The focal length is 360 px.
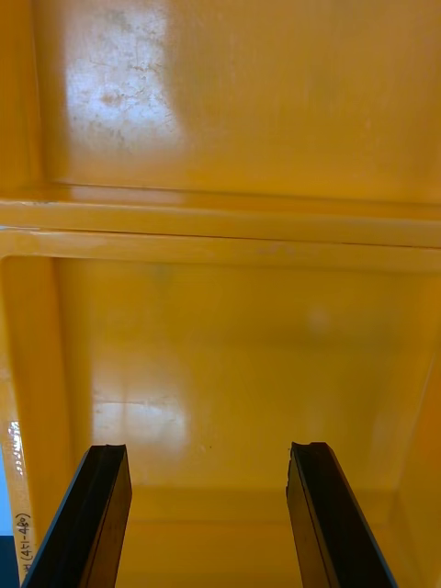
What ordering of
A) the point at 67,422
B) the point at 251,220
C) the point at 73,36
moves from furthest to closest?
the point at 67,422 > the point at 73,36 > the point at 251,220

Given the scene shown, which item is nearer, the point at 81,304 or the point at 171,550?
the point at 81,304

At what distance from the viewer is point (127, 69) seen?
0.740 feet

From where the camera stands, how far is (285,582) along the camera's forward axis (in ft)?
0.98

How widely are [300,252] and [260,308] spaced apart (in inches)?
3.39

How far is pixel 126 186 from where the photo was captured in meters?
0.25

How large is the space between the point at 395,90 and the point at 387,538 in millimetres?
384

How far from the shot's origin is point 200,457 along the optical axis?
1.038ft

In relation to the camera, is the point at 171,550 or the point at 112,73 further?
the point at 171,550

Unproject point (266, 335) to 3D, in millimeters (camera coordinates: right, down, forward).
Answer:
(43, 40, 282)

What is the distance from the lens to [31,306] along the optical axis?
238 mm

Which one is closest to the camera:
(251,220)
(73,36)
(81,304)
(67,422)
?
(251,220)

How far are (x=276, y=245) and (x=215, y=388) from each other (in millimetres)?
148

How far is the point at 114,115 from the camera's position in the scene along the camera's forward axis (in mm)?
234

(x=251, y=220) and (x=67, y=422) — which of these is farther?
(x=67, y=422)

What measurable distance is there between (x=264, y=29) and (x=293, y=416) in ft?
0.94

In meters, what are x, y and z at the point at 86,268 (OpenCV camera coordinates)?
(-0.091, -0.012, 0.264)

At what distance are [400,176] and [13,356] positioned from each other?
0.28 meters

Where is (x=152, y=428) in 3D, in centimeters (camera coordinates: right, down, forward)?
(-5.0, 12.2, 30.7)

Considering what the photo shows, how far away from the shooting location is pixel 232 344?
28.4 cm

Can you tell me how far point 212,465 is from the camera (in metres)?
0.32

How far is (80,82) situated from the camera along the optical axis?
227 mm

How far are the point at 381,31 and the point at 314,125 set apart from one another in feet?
0.22
